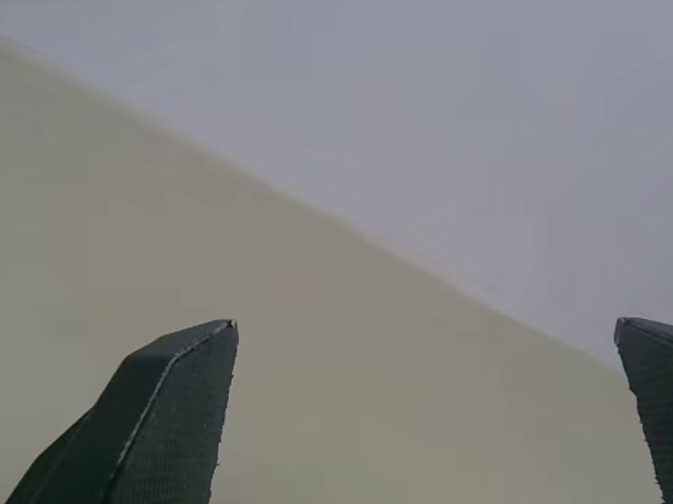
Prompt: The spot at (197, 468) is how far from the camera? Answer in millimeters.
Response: 81 millimeters or so.

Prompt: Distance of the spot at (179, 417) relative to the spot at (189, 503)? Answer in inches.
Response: ~0.5 inches

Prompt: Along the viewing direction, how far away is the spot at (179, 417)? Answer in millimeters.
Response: Maybe 74 millimeters.

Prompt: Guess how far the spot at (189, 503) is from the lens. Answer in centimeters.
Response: The spot at (189, 503) sits about 7.7 centimeters away.

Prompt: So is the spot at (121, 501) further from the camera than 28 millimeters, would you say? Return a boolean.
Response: True

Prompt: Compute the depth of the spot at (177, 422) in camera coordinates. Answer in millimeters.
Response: About 73 millimeters from the camera.

